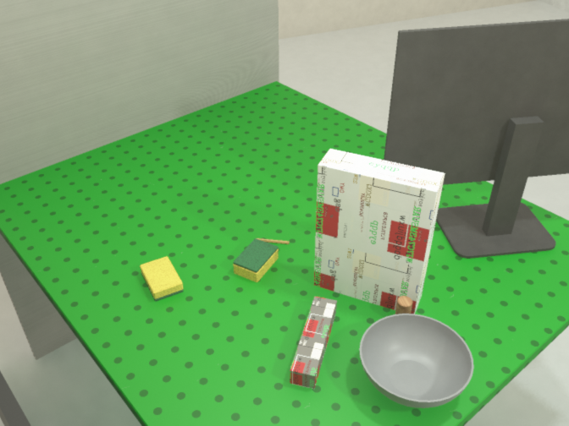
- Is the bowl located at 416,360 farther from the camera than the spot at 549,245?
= no
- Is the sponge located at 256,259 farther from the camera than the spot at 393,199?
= yes
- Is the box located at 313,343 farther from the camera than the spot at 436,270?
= no
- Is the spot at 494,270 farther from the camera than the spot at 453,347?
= yes
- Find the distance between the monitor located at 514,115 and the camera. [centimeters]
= 112.6
